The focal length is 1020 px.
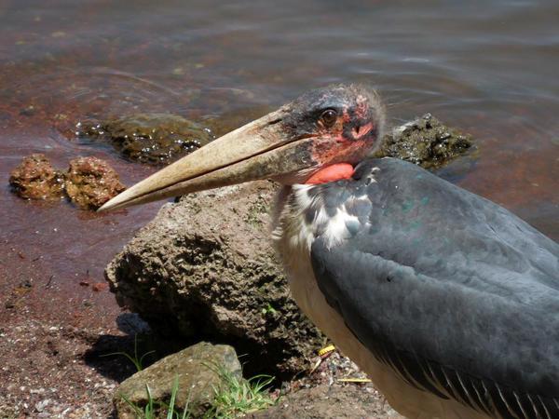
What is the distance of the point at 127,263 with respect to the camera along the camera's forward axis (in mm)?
5836

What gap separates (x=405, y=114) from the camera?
9953 millimetres

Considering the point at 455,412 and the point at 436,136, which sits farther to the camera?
the point at 436,136

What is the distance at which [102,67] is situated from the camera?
11.3m

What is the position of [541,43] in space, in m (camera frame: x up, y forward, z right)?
(1.81, 11.07, 2.85)

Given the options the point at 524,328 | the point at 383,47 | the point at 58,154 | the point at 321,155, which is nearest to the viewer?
the point at 524,328

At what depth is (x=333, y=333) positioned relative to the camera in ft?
15.6

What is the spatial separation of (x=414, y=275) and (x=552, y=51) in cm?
736

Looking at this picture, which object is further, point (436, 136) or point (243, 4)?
point (243, 4)

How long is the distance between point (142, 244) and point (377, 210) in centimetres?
174

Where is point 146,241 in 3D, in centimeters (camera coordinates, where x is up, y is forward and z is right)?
(-18, 567, -74)

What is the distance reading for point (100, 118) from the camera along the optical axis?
10.1 metres

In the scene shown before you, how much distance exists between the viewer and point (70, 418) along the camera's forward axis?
5.43 m

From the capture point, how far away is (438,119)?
9695mm

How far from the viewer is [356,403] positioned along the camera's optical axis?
532 cm

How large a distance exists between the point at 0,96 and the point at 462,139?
4.74 metres

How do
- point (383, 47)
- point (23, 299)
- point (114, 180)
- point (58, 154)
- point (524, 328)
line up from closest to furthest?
point (524, 328)
point (23, 299)
point (114, 180)
point (58, 154)
point (383, 47)

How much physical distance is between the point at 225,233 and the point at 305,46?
20.3ft

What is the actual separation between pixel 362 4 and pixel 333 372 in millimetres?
7304

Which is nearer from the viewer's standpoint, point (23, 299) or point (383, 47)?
point (23, 299)

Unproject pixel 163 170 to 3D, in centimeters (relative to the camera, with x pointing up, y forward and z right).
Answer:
(18, 482, -55)

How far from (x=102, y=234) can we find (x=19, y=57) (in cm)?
455

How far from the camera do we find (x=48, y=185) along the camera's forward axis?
313 inches
